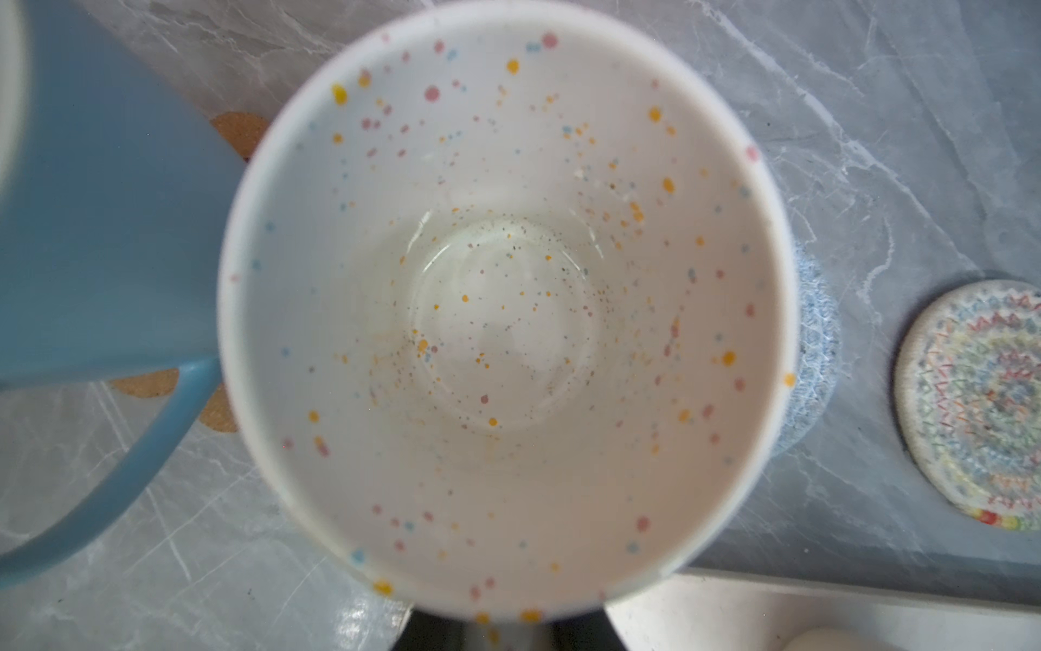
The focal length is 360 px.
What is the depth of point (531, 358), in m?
0.140
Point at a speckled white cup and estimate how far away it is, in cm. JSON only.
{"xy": [507, 274], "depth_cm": 14.1}
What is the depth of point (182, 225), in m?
0.080
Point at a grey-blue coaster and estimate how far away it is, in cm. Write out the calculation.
Pixel: (818, 321)
Endpoints: (802, 437), (821, 271)
Size in pixels = √((821 − 802)² + (437 − 271)²) = 167 px
Actual size ≈ 7.1 cm
Distance from the camera = focal length × actual size ÷ size in pixels = 360 × 7.1 ÷ 167 = 15.3 cm
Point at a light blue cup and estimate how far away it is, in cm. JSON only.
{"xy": [121, 172], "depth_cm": 6.6}
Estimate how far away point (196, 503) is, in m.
0.151
